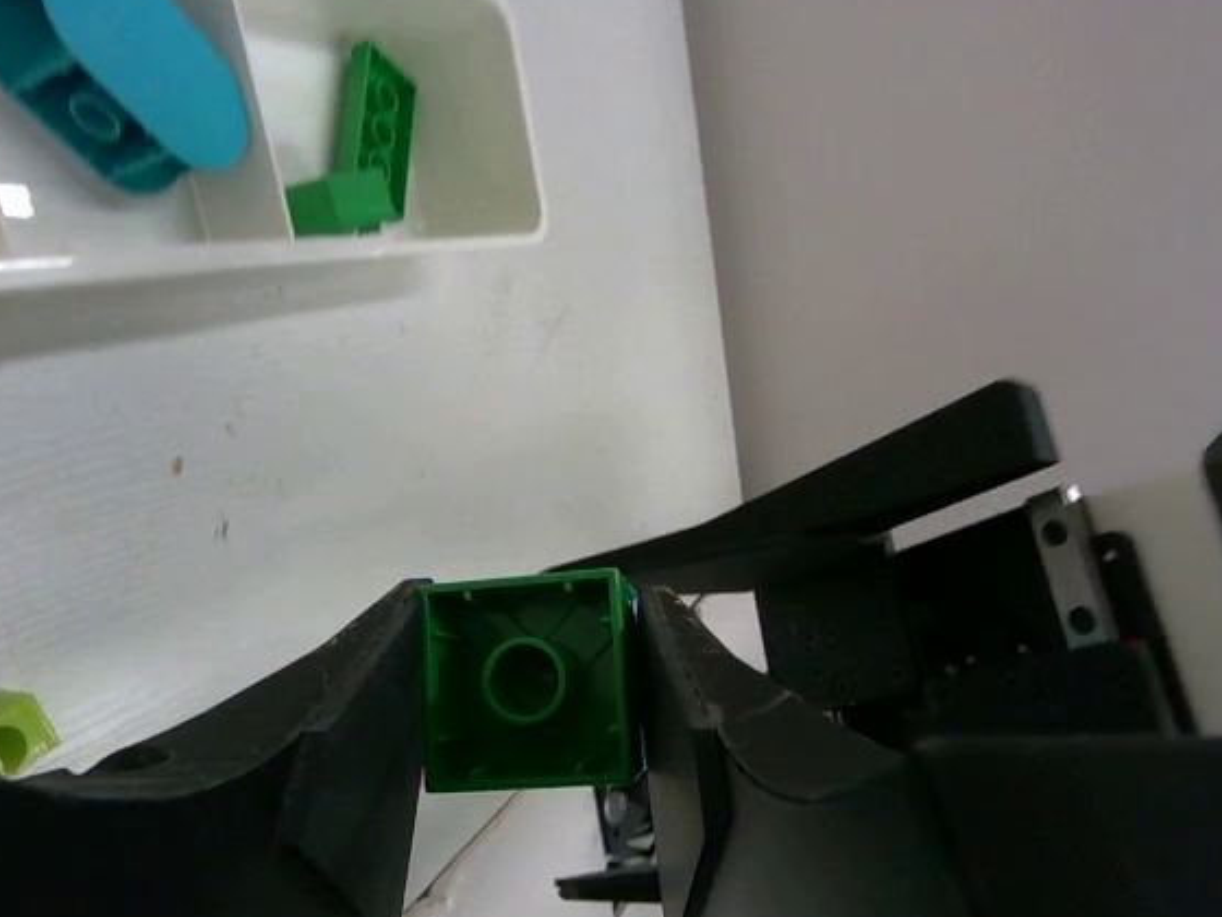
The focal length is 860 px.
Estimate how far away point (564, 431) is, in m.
0.49
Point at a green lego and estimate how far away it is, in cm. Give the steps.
Position in the image: (526, 708)
Opposite edges: (522, 577), (532, 787)
Span in pixels = √((532 − 522)² + (787 − 577)²) = 210 px
True span ≈ 3.1 cm
Distance from the camera = focal length × true span ÷ span in pixels = 860 × 3.1 ÷ 210 = 12.7 cm
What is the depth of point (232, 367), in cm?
29.1
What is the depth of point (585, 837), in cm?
49.8
